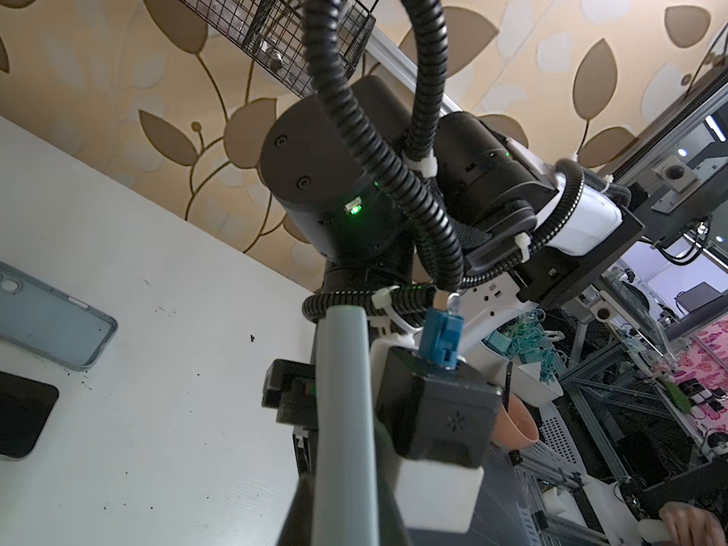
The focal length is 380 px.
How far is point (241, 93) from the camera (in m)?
0.628
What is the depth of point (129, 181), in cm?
70.7
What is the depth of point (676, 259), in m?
0.557
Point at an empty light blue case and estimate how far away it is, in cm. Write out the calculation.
Location: (28, 314)
Edges: (9, 343), (38, 279)
Apparent size = √((38 - 9)² + (343 - 279)²) = 70 px
True size ≈ 7.8 cm
Depth = focal length × true size / apparent size = 380 × 7.8 / 70 = 42.3 cm
